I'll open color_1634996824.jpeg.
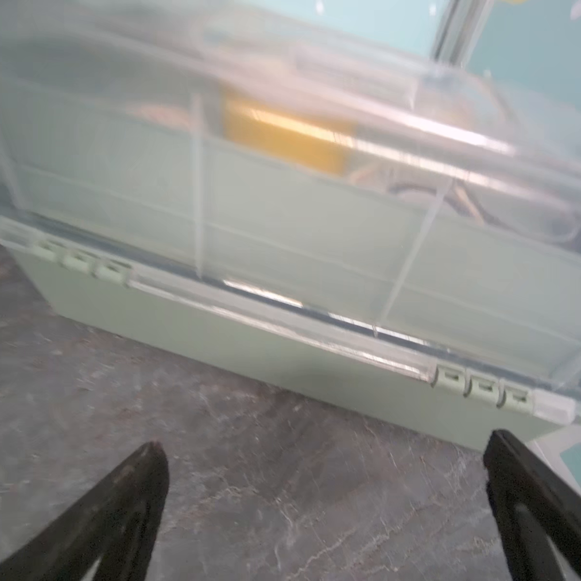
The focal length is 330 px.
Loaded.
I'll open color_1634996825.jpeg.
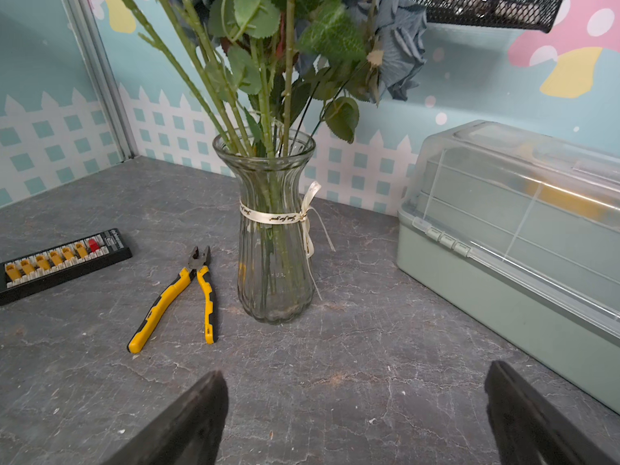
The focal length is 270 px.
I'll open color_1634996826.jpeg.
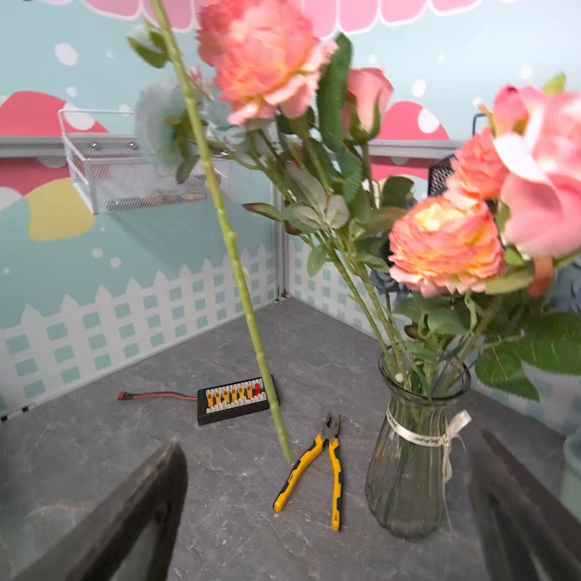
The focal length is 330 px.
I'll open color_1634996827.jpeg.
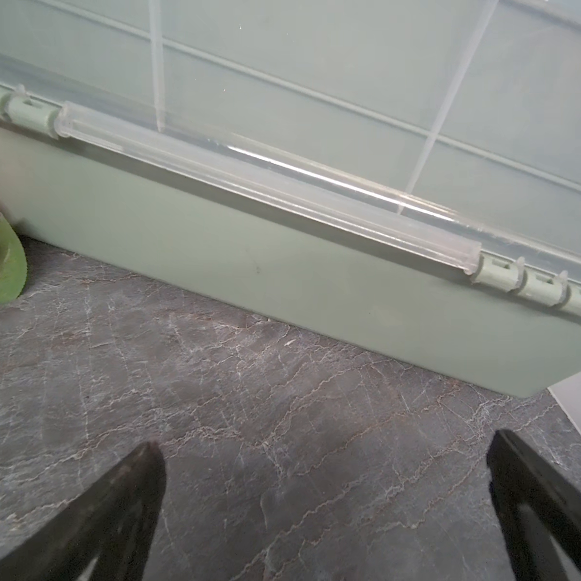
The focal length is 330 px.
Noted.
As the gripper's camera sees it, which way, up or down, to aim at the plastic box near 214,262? up
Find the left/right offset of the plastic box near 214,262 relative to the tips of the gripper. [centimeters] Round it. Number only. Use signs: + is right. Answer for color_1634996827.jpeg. -6
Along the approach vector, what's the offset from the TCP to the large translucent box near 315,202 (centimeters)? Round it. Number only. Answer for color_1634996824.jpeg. 10
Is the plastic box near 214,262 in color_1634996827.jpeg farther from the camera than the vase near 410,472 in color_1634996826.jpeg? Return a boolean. False
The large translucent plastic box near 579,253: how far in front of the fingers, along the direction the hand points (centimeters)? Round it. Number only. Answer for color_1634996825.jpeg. 18
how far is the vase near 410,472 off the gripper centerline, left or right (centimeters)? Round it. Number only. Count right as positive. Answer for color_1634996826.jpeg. 10
